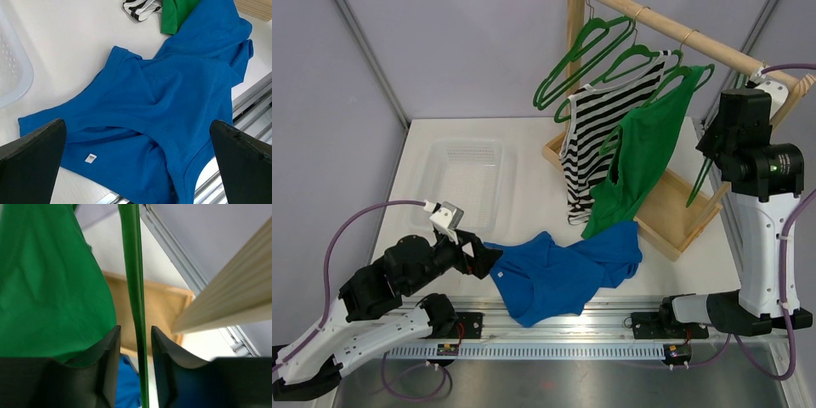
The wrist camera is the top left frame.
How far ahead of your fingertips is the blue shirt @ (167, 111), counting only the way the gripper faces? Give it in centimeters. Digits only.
16.2
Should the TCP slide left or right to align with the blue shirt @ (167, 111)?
right
